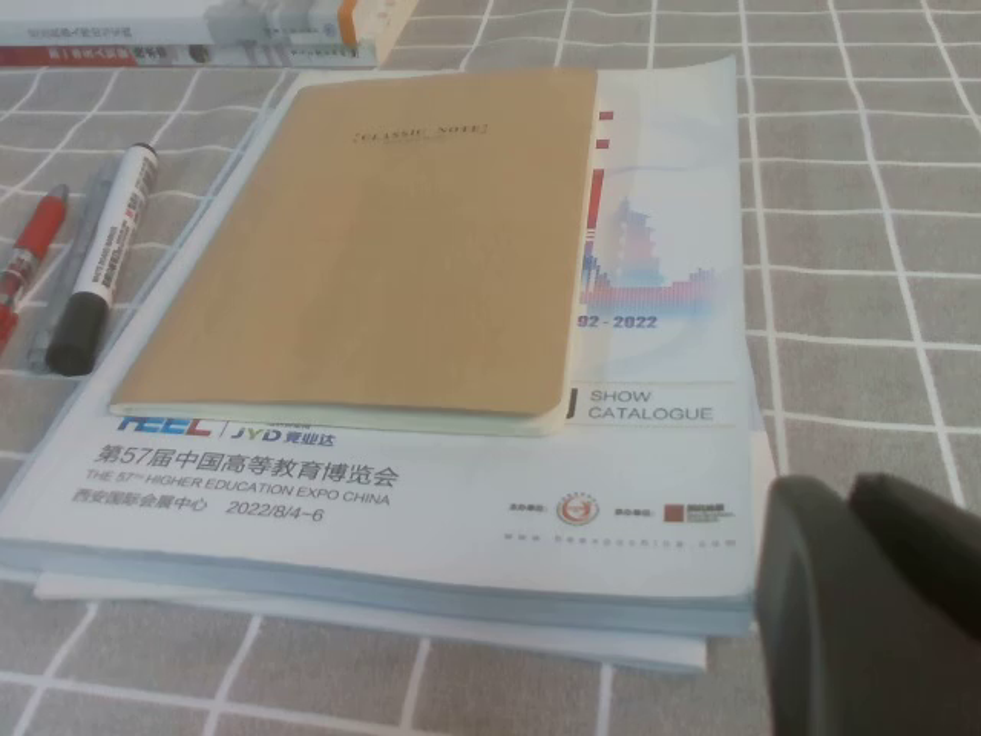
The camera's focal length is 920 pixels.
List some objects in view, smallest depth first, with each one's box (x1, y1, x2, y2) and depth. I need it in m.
1. stacked book: [0, 60, 768, 669]; 0.287 m
2. brown notebook: [112, 71, 596, 434]; 0.329 m
3. gray pen: [28, 163, 116, 374]; 0.422 m
4. stacked book: [0, 0, 417, 69]; 0.481 m

